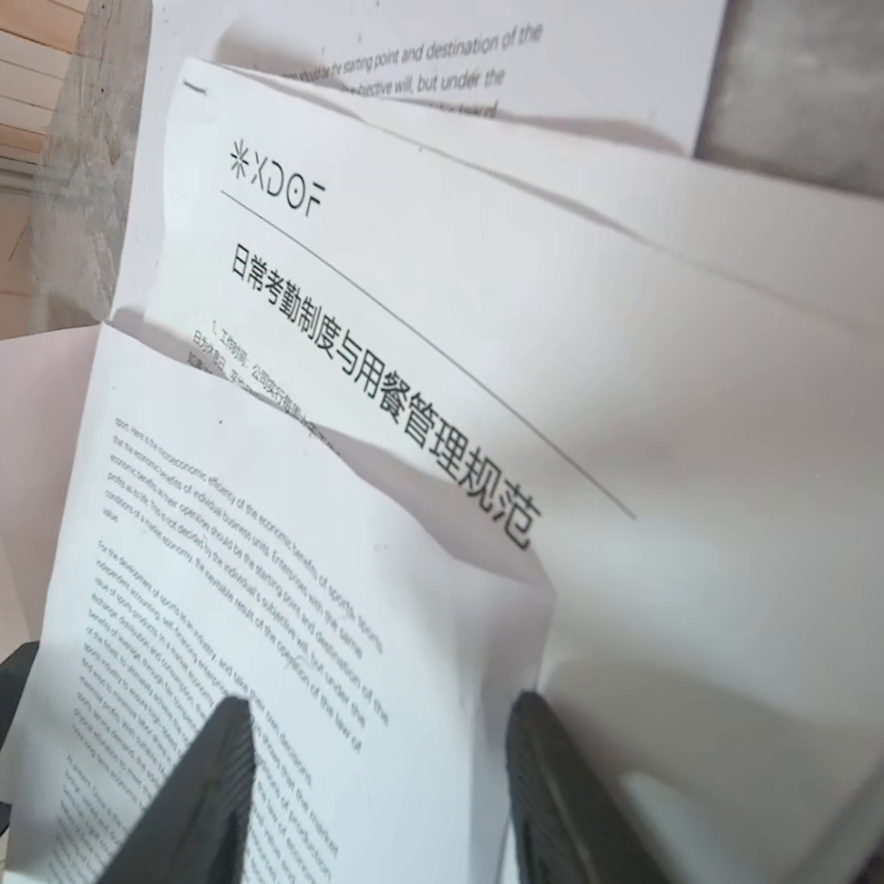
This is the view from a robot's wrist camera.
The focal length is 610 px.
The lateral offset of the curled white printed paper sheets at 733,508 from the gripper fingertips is 4.3 centimetres to the right.
